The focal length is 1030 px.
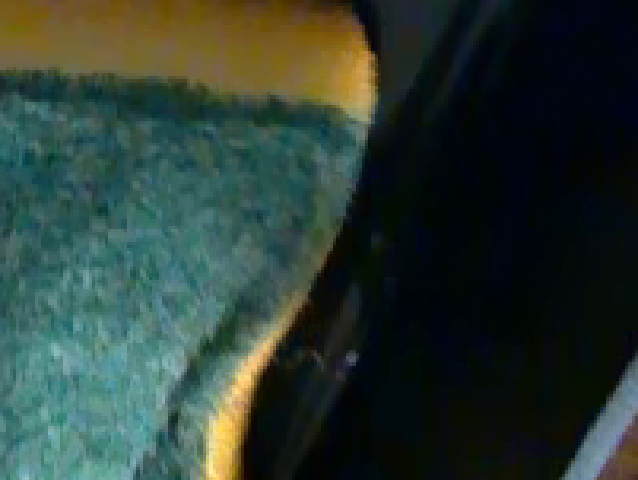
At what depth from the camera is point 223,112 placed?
3.49 inches

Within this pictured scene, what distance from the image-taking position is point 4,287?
93 mm

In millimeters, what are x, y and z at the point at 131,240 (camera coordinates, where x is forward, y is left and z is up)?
(92, 17, 0)

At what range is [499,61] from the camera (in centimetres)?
12.6

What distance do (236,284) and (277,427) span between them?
48mm

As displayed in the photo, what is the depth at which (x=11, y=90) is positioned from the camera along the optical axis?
0.085 metres

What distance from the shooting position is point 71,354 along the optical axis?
0.097 metres

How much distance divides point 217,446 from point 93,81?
0.135ft

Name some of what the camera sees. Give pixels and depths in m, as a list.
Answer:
- sponge (52,351): 0.097 m

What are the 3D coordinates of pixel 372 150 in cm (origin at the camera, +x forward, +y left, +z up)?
(12.8, -0.6, 1.1)

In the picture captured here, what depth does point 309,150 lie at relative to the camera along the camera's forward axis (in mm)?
92

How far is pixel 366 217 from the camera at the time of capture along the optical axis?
0.430ft

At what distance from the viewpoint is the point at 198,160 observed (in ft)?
0.293

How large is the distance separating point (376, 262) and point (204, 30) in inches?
2.07
